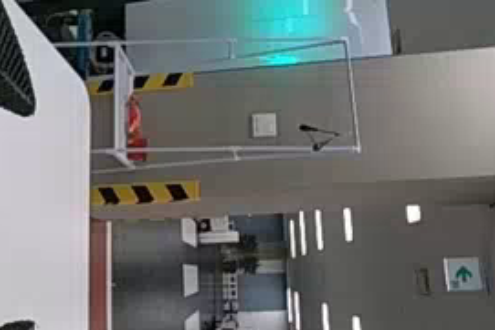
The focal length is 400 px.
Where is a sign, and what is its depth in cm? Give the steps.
Position in the image: (461, 268)
Edge pixels: (446, 274), (481, 274)
Size in pixels = 481 - 446 = 35 px
Physical size: about 23.0 cm
Distance from the camera = focal length * physical size / size in pixels = 400 * 23.0 / 35 = 262.9 cm
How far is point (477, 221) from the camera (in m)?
2.82
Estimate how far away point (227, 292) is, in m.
11.33
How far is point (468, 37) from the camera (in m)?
2.83
